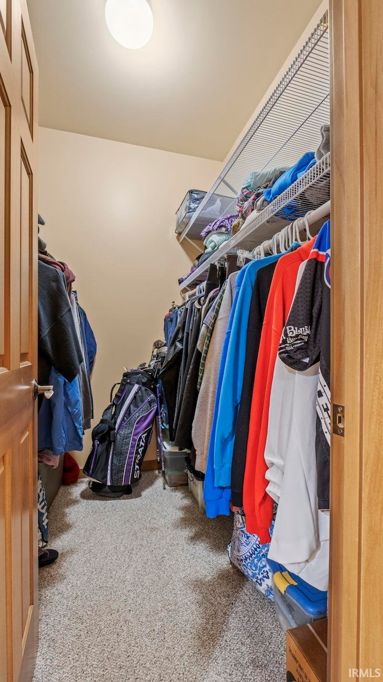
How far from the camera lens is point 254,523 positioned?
87cm

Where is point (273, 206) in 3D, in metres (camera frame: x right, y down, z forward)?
(0.33, -0.54, 1.12)

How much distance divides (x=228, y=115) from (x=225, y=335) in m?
2.07

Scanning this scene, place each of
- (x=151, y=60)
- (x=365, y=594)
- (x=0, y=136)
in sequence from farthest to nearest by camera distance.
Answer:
(x=151, y=60) → (x=0, y=136) → (x=365, y=594)

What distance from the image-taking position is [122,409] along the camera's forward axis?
2006 millimetres

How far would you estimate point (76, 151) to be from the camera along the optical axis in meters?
2.37

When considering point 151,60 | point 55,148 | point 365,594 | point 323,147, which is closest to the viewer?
point 365,594

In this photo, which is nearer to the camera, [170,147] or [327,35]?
[327,35]

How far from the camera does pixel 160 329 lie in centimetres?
259

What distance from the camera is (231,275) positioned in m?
1.17

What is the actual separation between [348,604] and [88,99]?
2.87m

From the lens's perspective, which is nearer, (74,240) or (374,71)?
(374,71)

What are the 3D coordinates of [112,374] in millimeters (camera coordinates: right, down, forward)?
(-698, 295, 2465)

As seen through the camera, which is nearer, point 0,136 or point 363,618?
point 363,618

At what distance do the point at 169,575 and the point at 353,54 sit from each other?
1727 millimetres

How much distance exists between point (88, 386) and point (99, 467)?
55cm

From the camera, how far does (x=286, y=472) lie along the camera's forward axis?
2.31 ft

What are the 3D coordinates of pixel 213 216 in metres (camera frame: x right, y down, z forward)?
(0.18, -0.98, 2.18)

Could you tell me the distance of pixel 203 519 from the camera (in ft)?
5.38

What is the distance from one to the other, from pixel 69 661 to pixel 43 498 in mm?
626

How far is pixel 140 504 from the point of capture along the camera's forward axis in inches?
71.2

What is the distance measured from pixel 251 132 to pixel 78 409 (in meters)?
1.63

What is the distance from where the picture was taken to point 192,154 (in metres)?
2.64
